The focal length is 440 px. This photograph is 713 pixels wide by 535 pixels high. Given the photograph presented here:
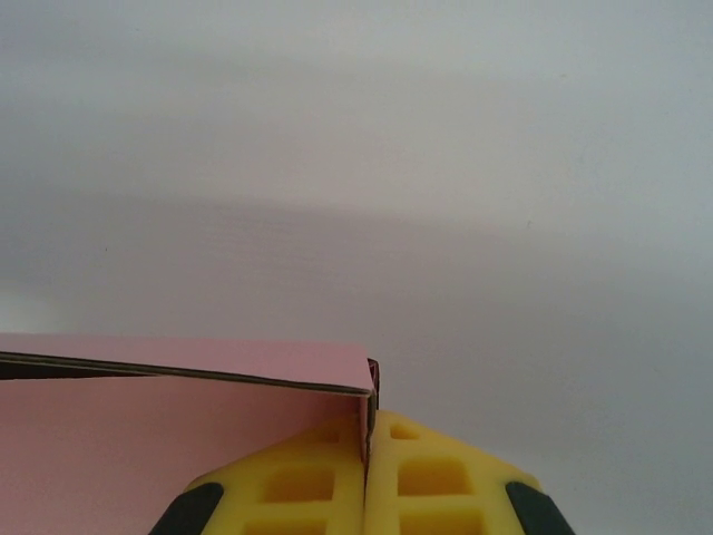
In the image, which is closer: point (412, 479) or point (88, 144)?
point (412, 479)

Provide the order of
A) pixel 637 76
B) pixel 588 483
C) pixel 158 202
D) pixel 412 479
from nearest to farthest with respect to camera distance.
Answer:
pixel 412 479
pixel 588 483
pixel 158 202
pixel 637 76

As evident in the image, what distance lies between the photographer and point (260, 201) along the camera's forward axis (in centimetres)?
22.3

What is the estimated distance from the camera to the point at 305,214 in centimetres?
22.2

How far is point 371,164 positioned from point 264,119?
65 mm

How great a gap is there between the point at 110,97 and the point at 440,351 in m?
0.227

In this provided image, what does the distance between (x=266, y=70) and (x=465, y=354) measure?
19.3 centimetres

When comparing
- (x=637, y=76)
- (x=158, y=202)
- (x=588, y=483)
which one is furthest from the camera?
(x=637, y=76)

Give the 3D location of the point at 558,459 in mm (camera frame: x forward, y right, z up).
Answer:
(185, 86, -83)

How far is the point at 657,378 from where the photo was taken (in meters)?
0.199

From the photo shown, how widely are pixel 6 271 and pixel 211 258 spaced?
0.319ft

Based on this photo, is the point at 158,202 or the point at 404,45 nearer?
the point at 158,202

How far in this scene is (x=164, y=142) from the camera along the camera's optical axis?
234 millimetres

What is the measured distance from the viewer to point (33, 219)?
21.6cm

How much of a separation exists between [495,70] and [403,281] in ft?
0.479

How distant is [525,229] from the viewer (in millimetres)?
223

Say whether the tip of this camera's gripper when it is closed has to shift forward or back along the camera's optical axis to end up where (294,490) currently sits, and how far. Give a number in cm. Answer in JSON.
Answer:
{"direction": "back", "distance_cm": 2.1}

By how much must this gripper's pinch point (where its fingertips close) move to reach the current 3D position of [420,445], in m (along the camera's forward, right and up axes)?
(-0.018, 0.010, 0.005)

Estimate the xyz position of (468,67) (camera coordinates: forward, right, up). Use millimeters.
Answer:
(259, 66, 119)

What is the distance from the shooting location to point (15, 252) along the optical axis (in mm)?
210

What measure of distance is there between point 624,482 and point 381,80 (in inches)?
9.22

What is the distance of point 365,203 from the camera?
225 mm

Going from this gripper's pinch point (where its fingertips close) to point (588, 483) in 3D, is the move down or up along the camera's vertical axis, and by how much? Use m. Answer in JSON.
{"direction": "down", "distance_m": 0.056}

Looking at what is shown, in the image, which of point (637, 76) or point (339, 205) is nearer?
point (339, 205)

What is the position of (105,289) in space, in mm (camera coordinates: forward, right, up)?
(205, -120, -11)

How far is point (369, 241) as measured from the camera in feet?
0.714

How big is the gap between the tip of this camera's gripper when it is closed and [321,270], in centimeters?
12.4
